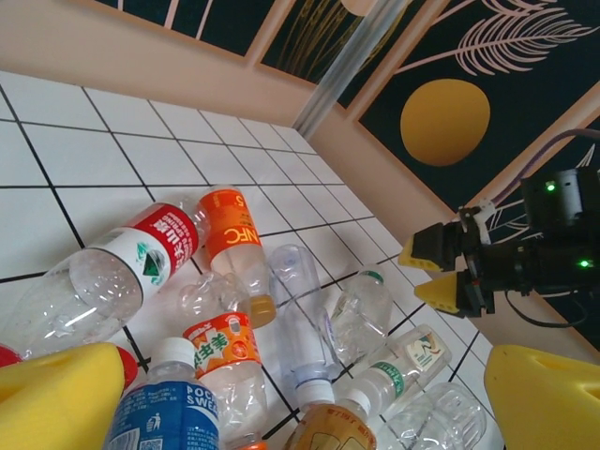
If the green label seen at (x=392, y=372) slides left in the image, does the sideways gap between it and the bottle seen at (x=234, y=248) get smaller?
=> yes
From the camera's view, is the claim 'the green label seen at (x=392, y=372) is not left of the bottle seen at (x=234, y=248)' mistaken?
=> no
